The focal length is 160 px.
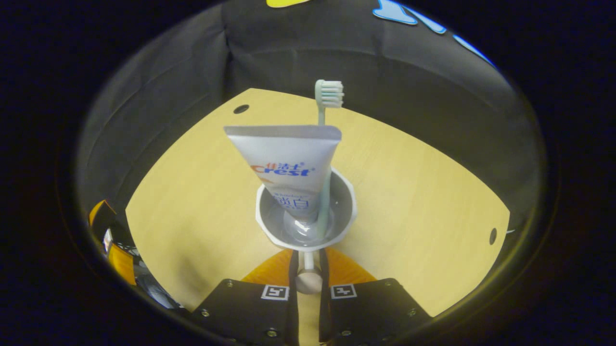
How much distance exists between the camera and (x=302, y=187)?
0.081 meters

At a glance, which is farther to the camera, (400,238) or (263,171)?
(400,238)

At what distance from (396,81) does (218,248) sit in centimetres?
52.2

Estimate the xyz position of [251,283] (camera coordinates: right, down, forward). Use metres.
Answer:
(-0.035, 0.071, 0.066)

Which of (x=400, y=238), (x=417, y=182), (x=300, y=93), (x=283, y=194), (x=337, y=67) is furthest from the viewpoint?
(x=300, y=93)

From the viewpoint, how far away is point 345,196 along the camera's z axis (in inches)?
4.79

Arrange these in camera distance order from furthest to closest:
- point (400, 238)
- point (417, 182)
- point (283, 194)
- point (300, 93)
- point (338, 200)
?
point (300, 93), point (417, 182), point (400, 238), point (338, 200), point (283, 194)

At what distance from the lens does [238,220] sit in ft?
0.659

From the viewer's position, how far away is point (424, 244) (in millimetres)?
162

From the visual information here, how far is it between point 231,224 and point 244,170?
0.110 m

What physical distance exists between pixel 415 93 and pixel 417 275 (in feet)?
1.372

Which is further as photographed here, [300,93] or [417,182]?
[300,93]

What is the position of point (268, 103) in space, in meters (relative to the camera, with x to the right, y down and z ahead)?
(-0.120, -0.252, 0.389)

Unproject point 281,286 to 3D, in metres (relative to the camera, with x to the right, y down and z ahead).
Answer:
(-0.017, 0.074, 0.069)

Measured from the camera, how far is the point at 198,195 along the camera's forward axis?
229 millimetres

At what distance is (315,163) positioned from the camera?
2.54 inches

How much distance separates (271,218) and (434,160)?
0.345 metres

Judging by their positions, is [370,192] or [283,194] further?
[370,192]

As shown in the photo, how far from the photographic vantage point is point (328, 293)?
6.1 centimetres

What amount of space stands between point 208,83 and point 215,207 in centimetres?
93.3

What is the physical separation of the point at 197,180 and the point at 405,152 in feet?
1.408

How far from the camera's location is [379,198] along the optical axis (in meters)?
0.213

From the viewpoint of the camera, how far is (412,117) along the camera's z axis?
300 mm
